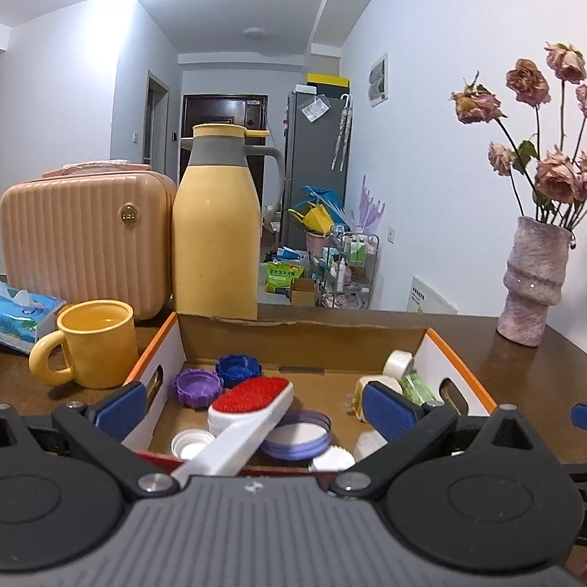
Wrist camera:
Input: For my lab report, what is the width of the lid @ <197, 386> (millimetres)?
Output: Approximately 50mm.
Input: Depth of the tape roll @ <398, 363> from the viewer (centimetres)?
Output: It's 37.4cm away.
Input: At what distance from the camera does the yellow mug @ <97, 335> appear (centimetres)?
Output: About 33.6cm from the camera.
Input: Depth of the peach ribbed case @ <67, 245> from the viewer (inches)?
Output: Its depth is about 18.2in.
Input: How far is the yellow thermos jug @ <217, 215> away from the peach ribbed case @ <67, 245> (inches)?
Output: I'd say 9.5in.
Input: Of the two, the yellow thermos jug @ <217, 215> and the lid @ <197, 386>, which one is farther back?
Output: That's the yellow thermos jug.
